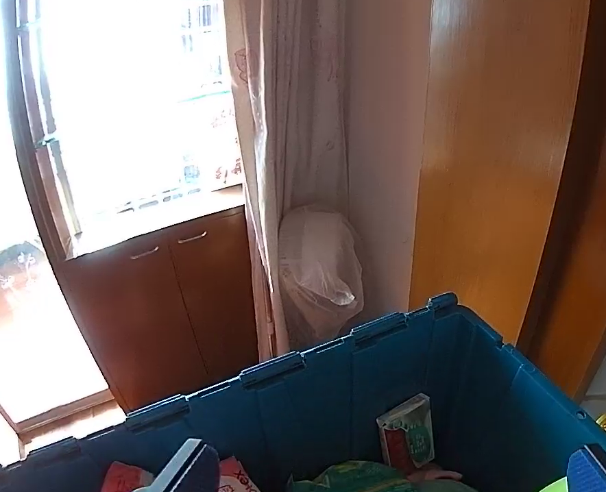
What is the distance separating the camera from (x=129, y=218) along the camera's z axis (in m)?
1.416

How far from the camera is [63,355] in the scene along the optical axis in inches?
59.73

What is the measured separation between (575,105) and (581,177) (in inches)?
4.28

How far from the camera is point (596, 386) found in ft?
1.985

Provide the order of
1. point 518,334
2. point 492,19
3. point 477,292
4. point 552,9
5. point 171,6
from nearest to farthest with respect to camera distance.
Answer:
point 552,9 → point 492,19 → point 518,334 → point 477,292 → point 171,6

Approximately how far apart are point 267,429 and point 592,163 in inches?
20.28

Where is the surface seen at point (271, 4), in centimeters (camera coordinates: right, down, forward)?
(-10.7, -60.4, 92.7)

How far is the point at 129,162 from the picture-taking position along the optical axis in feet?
4.535

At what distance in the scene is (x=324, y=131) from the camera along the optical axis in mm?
1307

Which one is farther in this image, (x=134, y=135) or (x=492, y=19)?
(x=134, y=135)

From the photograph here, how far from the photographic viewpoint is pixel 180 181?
4.935 feet

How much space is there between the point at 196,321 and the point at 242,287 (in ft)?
0.696

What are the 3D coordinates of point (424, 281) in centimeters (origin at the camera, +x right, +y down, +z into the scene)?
(24.5, 6.9, 82.5)

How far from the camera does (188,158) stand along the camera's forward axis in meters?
1.480

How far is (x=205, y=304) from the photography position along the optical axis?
1.489 meters

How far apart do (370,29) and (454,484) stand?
1.128 metres

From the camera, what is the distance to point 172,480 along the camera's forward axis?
8.6 cm

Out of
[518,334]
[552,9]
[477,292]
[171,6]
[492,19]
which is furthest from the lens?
[171,6]

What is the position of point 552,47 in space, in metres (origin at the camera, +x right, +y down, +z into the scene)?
(0.290, -0.268, 0.419)

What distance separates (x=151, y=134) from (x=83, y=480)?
1.255 meters

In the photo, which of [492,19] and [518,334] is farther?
[518,334]

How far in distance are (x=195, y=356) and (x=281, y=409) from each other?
1266 mm

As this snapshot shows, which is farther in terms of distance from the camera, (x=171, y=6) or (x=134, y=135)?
(x=134, y=135)
